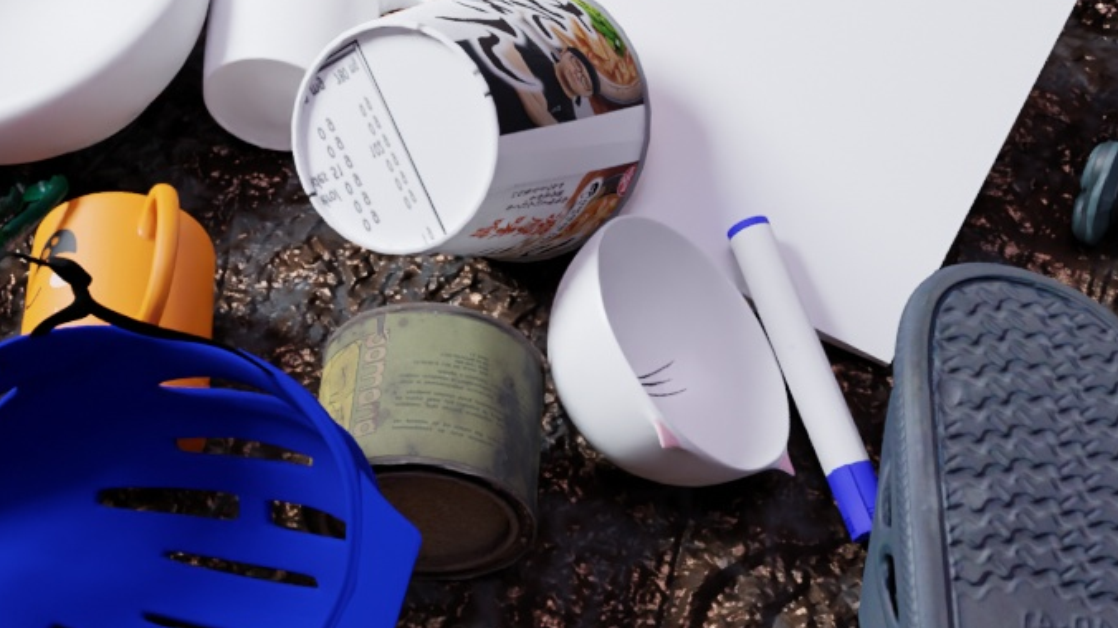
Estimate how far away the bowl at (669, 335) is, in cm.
61.0
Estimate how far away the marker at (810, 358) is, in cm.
62.1
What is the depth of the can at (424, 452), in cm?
59.0
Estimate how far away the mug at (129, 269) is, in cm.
62.1
